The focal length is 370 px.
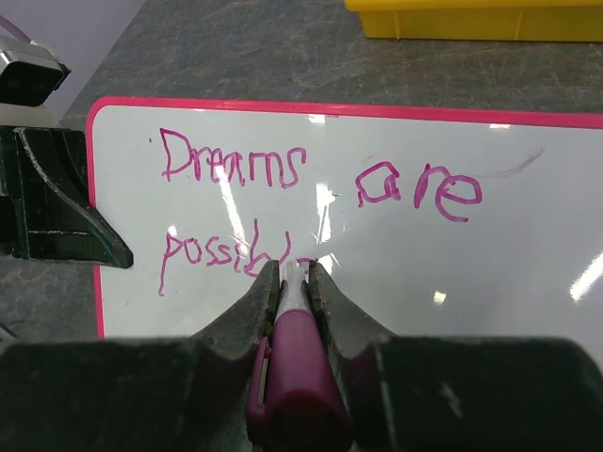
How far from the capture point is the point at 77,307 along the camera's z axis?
17.49 inches

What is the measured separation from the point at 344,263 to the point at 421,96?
0.276 meters

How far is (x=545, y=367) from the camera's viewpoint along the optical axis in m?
0.033

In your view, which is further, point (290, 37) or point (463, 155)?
point (290, 37)

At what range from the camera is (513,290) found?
6.49 inches

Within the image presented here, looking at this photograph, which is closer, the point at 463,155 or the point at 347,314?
the point at 347,314

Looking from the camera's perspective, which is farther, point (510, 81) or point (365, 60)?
point (365, 60)

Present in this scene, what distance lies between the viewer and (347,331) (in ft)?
0.266

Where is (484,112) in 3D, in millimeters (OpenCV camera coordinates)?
(79, -49, 157)

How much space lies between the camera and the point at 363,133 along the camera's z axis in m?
0.186

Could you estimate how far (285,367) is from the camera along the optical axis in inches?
2.99

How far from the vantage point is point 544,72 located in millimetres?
359

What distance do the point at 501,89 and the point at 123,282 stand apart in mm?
394

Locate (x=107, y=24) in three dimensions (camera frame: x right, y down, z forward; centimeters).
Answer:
(-38.8, -40.8, 73.6)

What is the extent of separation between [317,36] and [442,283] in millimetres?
432

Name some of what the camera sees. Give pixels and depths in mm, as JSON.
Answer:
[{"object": "magenta marker", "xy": [294, 376], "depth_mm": 73}]

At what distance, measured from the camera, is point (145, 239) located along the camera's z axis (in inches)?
10.41
